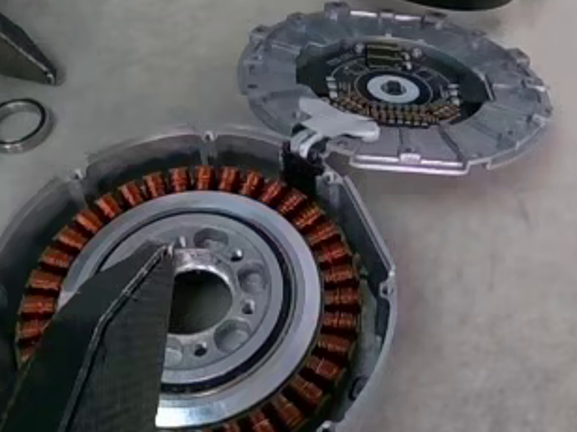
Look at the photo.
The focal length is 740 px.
Seen from the camera, the surface at (x=182, y=404) lies at a depth of 15.3 centimeters.
In camera coordinates, the motor housing seen at (x=190, y=315) has a depth of 17.4 centimeters.
The distance between the lens and the surface at (x=523, y=245) is 19.5 centimeters.
Depth comparison of the surface at (x=405, y=229) and the surface at (x=178, y=107): the farther is the surface at (x=178, y=107).
The depth of the surface at (x=122, y=238) is 17.8 centimeters.
